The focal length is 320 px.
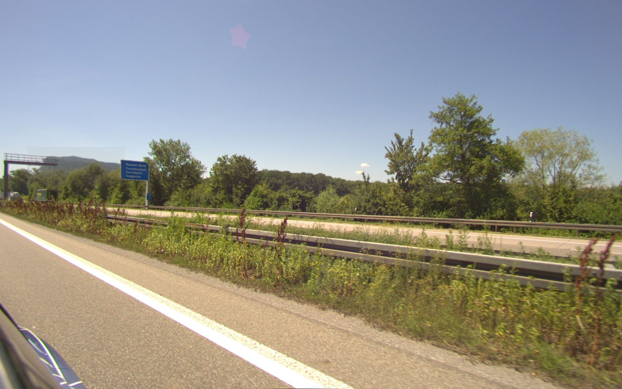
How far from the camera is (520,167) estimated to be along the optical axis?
2252 centimetres

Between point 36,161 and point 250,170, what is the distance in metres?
35.4

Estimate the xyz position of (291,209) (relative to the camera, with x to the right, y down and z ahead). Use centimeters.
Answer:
(-166, 184, 3750)

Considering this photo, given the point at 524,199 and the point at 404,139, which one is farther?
the point at 404,139

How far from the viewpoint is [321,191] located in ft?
127

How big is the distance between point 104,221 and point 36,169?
4990 cm

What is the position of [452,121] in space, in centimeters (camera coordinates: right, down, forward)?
(1136, -543, 2515)

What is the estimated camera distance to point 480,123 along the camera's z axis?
23446mm

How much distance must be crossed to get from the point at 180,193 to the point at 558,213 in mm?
55634

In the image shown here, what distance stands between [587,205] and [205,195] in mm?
46724

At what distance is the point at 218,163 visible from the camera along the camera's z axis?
48.3 m

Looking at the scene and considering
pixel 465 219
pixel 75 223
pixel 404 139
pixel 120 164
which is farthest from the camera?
pixel 120 164

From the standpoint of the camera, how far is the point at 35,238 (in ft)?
39.2

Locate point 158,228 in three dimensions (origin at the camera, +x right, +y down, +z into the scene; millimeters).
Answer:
(-4708, 1074, 10336)

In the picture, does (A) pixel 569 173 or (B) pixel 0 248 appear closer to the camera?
(B) pixel 0 248

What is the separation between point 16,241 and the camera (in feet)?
36.7

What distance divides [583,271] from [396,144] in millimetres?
31046

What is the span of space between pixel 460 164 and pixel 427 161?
7377 mm

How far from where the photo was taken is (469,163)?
2350 cm

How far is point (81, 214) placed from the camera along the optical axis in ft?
47.1

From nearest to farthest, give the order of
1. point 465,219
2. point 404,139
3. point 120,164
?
1. point 465,219
2. point 404,139
3. point 120,164

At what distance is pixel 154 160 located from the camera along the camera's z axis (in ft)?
199

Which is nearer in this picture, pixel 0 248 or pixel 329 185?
pixel 0 248
